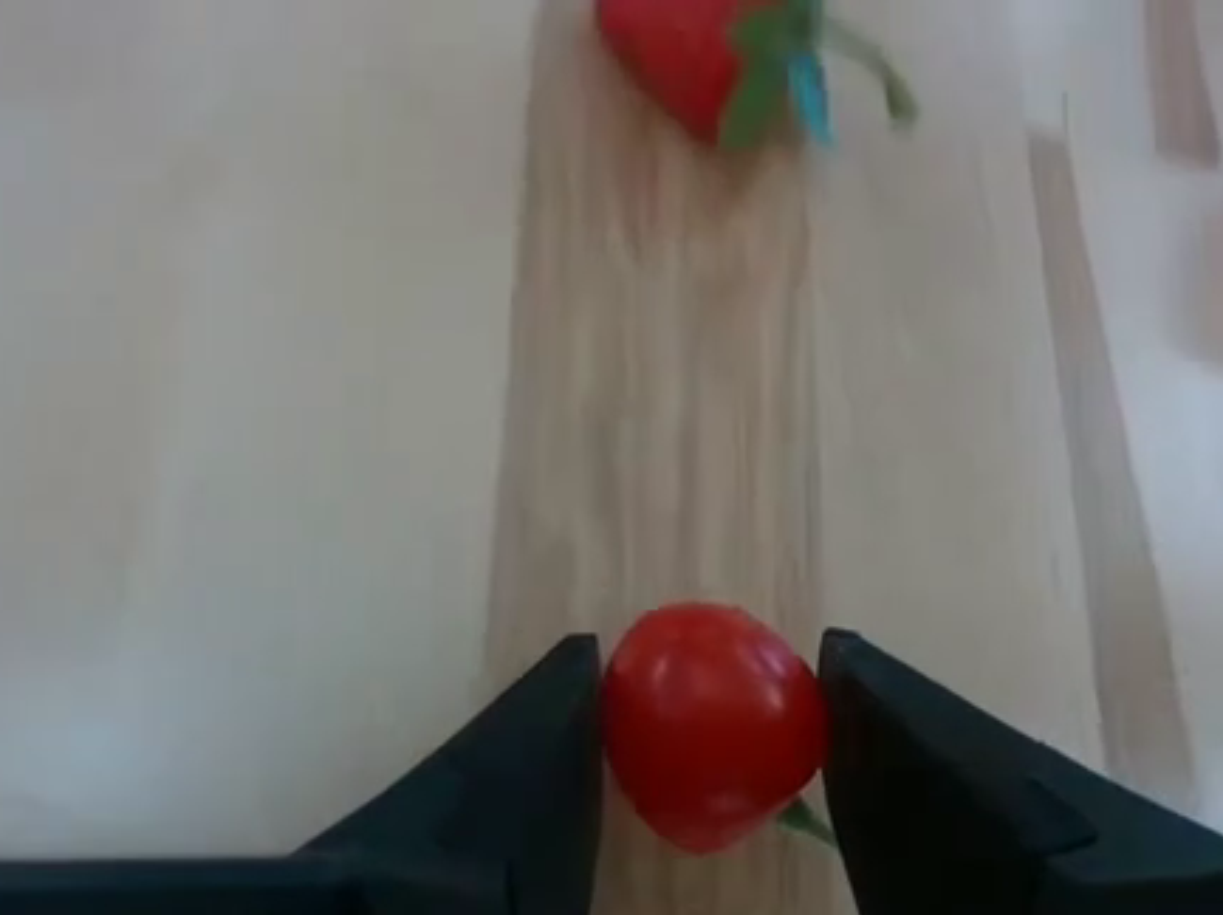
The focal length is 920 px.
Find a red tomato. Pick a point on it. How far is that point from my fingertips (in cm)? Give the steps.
Where the fingertips would meet: at (706, 678), depth ≈ 11.0 cm
Red tomato: at (710, 690), depth ≈ 9.1 cm
Ahead = object depth − fingertip depth = 9.1 − 11.0 = -1.9 cm
Right of the fingertips ≈ -0.1 cm
Down from the fingertips ≈ -0.2 cm
Total distance = √(ahead² + right² + down²) = √((-1.9)² + (-0.1)² + (-0.2)²) = 1.9 cm
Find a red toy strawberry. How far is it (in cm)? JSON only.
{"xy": [716, 55], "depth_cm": 13.0}
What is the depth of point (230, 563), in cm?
11.4
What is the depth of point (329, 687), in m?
0.11
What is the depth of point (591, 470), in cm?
12.8
